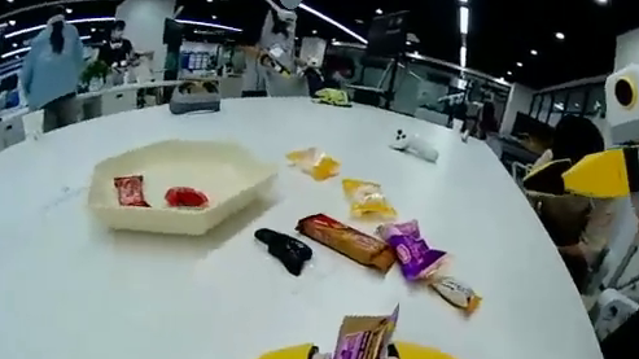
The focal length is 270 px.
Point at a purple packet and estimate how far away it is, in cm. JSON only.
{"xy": [419, 259], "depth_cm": 21.3}
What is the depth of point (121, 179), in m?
0.22
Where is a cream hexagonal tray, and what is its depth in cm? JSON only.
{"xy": [220, 169], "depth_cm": 32.5}
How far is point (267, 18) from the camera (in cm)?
127.8
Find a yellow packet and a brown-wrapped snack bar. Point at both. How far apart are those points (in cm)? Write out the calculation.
Yellow packet: pixel (370, 204), depth ≈ 29.5 cm
Brown-wrapped snack bar: pixel (370, 252), depth ≈ 21.5 cm
Difference in the image plane ≈ 4.2 cm
Depth difference = 29.5 − 21.5 = 8.0 cm
Total distance = √(difference in the image plane² + depth difference²) = √(4.2² + 8.0²) = 9.0 cm
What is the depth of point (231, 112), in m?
0.74
